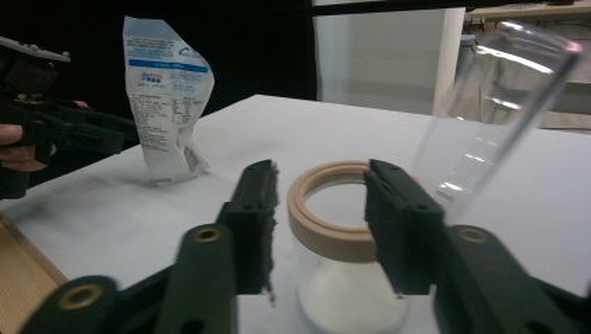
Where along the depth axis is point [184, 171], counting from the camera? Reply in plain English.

From the viewpoint of this photo, point [184, 171] is 38.3 cm away.

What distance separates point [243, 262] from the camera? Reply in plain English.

In camera coordinates, point [243, 262] has a depth of 7.7 cm.

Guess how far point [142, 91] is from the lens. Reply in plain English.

From the lens, point [142, 91] is about 33.9 cm away.

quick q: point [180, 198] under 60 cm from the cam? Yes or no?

Yes

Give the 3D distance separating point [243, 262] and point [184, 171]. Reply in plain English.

As the crow flies, point [243, 262] to point [184, 171] is 33.1 cm.

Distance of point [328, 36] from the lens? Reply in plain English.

From where the picture was taken, point [328, 36] is about 180.5 cm away.

